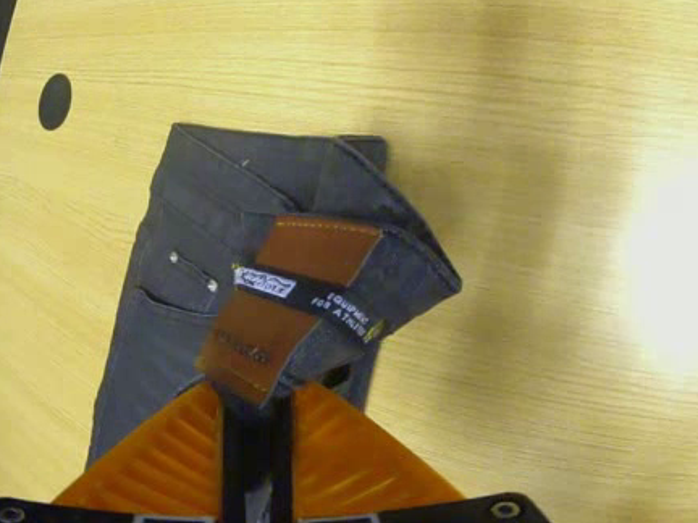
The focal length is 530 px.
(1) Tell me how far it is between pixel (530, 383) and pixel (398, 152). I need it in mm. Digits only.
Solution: 154
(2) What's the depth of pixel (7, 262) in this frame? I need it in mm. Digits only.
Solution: 455
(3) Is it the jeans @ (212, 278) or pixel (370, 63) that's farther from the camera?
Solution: jeans @ (212, 278)
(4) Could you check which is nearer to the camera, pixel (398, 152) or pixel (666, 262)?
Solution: pixel (666, 262)
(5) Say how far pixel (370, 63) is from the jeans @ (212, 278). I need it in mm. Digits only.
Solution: 176
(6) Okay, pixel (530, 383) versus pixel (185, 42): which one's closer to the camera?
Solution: pixel (530, 383)
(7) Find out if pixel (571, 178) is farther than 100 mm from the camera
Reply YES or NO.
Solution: YES
